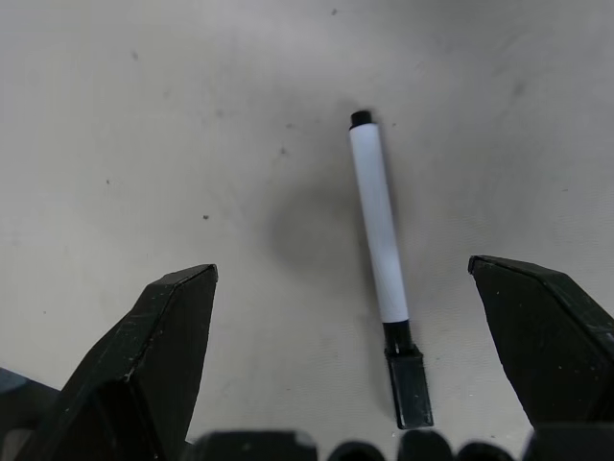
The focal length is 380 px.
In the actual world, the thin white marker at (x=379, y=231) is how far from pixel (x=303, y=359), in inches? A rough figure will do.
2

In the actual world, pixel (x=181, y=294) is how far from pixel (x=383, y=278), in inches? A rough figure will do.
3

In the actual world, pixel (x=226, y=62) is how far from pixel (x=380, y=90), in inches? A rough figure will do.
2

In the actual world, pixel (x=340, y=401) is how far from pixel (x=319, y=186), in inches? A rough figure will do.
3

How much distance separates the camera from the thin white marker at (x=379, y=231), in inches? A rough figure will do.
5

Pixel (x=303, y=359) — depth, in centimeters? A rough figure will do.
14

